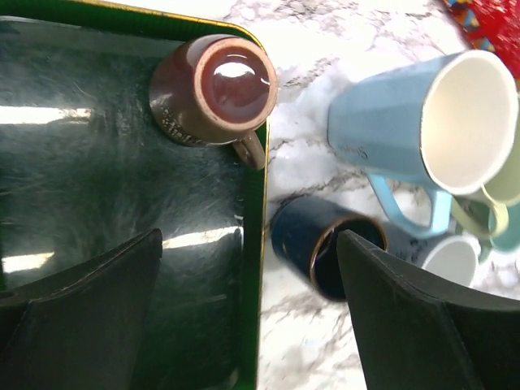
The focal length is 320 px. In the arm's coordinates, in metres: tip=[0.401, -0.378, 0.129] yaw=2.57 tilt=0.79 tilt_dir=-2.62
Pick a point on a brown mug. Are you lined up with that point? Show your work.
Brown mug: pixel (214, 89)
Going straight down, the gripper lands at: (195, 199)
Error right in the image ≈ -0.010 m (measured parallel to the ground, though from here the point appears right of the landing spot)
Error up in the image ≈ 0.069 m
Image right, in the arm's axes = (cos(yaw), sin(yaw)) = (cos(2.57), sin(2.57)) = (-0.841, 0.541)
Image up, in the arm's axes = (-sin(yaw), cos(yaw)) = (-0.541, -0.841)
Move = error right × image right + error up × image up = -0.010 × (-0.841, 0.541) + 0.069 × (-0.541, -0.841) = (-0.029, -0.063) m
New position = tip + move = (0.401, -0.378) + (-0.029, -0.063) = (0.372, -0.441) m
Length of the move = √((-0.029)² + (-0.063)²) = 0.069 m
Lined up (within 0.02 m)? 0.069 ≥ 0.02, so no
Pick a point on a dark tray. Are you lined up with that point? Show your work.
Dark tray: pixel (93, 176)
Going straight down, the gripper lands at: (195, 199)
Error right in the image ≈ -0.068 m
Error up in the image ≈ 0.021 m
Image right, in the arm's axes = (cos(yaw), sin(yaw)) = (cos(2.57), sin(2.57)) = (-0.841, 0.541)
Image up, in the arm's axes = (-sin(yaw), cos(yaw)) = (-0.541, -0.841)
Move = error right × image right + error up × image up = -0.068 × (-0.841, 0.541) + 0.021 × (-0.541, -0.841) = (0.046, -0.054) m
New position = tip + move = (0.401, -0.378) + (0.046, -0.054) = (0.447, -0.432) m
Length of the move = √(0.046² + (-0.054)²) = 0.071 m
Lined up (within 0.02 m)? 0.071 ≥ 0.02, so no
